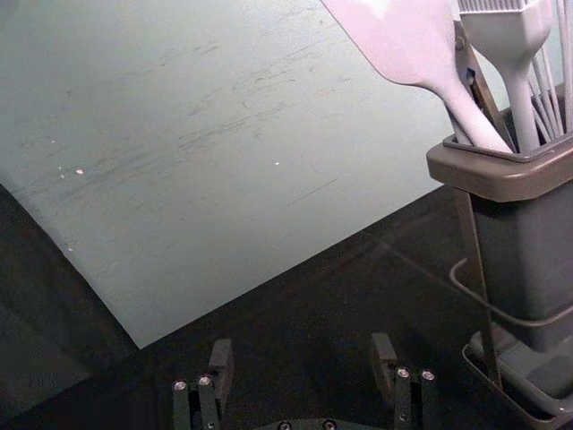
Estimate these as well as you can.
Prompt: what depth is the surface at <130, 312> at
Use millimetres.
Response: The surface at <130, 312> sits about 741 millimetres away.

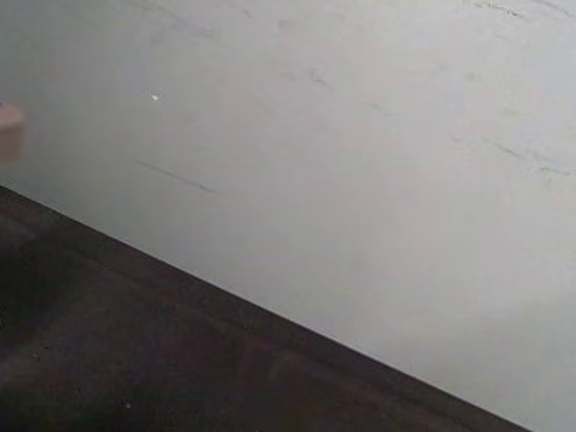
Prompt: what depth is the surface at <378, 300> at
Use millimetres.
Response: The surface at <378, 300> sits about 776 millimetres away.

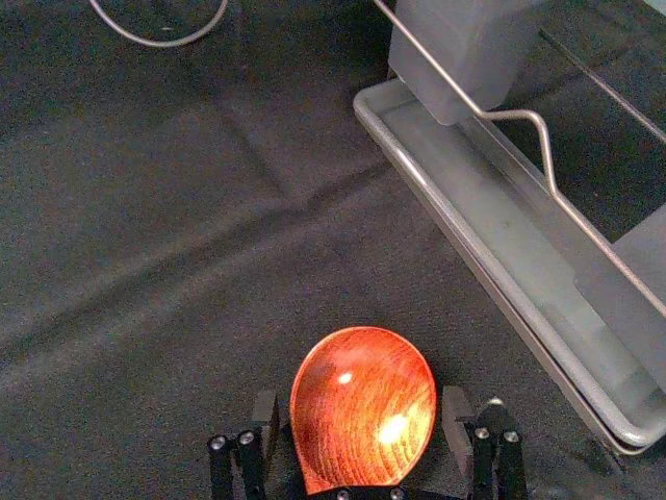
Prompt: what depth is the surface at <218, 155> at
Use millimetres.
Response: The surface at <218, 155> sits about 278 millimetres away.

